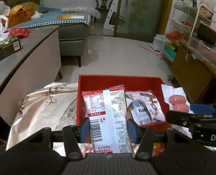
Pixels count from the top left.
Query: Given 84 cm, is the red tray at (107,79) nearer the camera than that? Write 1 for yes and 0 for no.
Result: 1
